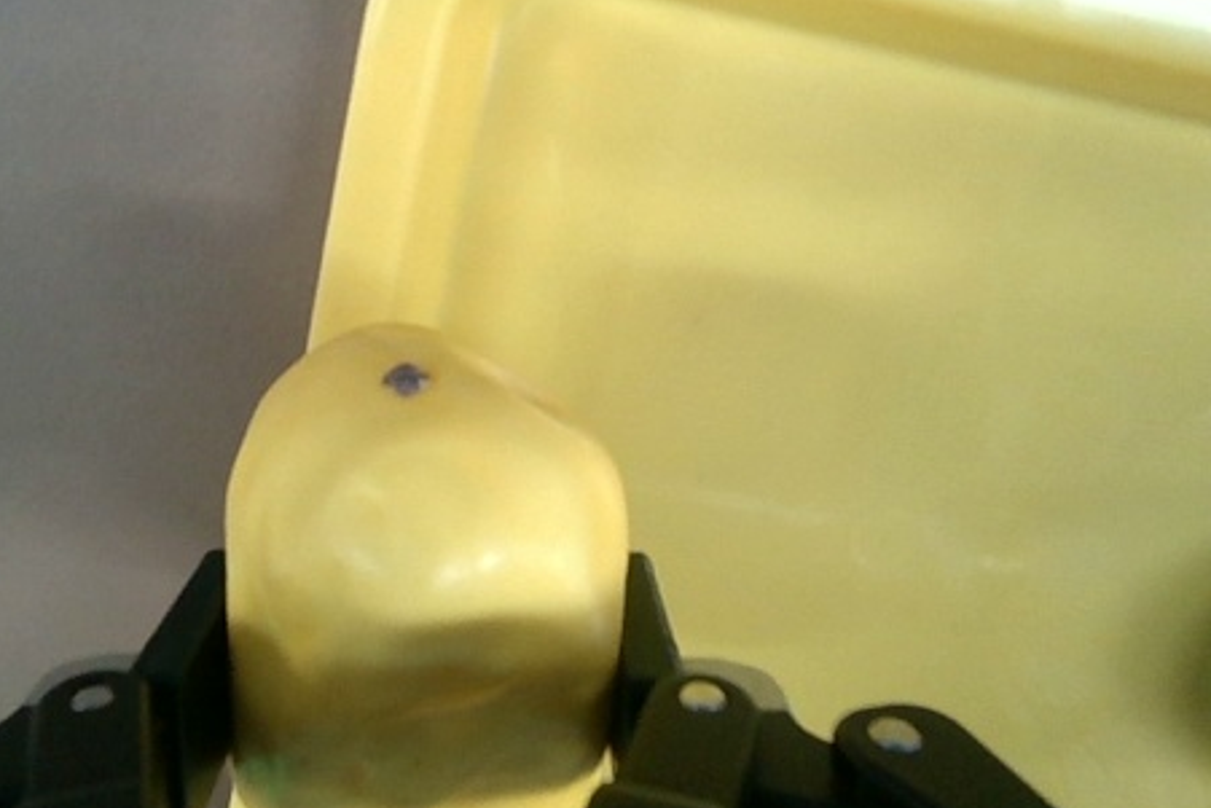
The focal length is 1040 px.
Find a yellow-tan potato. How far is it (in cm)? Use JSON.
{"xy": [422, 543], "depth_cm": 11.5}
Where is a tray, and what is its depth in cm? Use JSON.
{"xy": [887, 277], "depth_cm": 22.0}
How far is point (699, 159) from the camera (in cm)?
21.4
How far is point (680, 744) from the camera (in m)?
0.108
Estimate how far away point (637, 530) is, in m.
0.239
